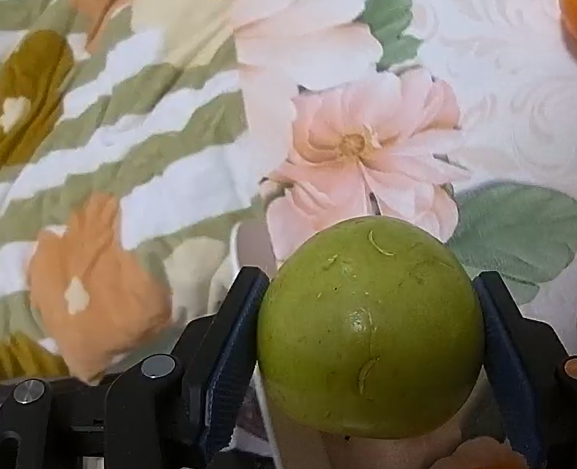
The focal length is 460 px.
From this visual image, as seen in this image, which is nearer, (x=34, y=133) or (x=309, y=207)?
(x=309, y=207)

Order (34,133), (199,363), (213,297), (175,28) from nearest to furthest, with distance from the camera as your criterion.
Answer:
(199,363)
(213,297)
(175,28)
(34,133)

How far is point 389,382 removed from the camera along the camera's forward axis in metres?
0.082

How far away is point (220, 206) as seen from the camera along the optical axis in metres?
0.463

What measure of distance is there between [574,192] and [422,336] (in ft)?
0.352

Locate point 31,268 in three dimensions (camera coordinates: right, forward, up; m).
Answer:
(-0.367, 0.581, -0.060)

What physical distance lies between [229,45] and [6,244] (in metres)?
0.444

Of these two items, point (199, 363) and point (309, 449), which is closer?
point (199, 363)

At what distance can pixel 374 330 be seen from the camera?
84mm

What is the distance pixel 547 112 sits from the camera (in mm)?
160

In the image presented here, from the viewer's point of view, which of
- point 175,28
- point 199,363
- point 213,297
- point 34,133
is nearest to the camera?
point 199,363

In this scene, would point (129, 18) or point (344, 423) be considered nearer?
point (344, 423)

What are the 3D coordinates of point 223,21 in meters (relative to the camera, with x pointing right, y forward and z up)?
(-0.095, 0.564, 0.277)

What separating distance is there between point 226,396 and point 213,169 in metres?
0.401

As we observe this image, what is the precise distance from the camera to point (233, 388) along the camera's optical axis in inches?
3.46

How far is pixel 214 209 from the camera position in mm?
465

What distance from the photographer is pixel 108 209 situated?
54.5 centimetres

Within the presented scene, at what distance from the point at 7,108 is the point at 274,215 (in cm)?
73.3

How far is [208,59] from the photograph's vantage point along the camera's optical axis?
565mm

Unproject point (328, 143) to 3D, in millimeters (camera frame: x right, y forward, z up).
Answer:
(17, 201, 40)

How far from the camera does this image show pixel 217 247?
0.469m

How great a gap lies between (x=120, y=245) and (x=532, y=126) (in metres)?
0.466

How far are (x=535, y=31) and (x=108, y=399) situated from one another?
21.3cm
